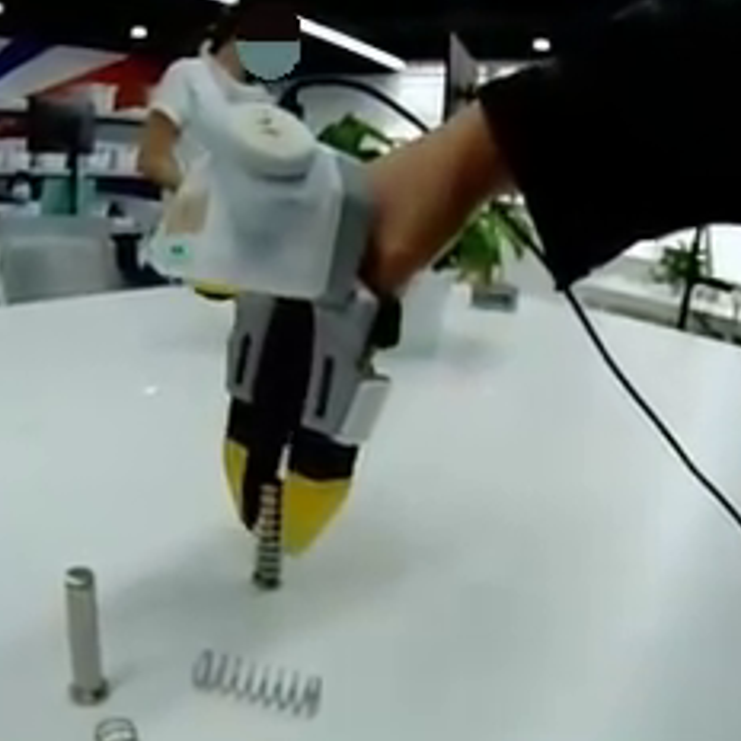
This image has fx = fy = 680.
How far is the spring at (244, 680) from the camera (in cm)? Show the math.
True span ≈ 5.5 cm
Edge pixels: (197, 669), (321, 699)
Apparent span = √((321 - 197)² + (699 - 669)²) = 128 px
Distance = focal length × true span / apparent span = 680 × 5.5 / 128 = 29.2 cm
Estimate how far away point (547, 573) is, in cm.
38.1
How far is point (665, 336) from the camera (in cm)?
153.1
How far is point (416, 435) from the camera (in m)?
0.602
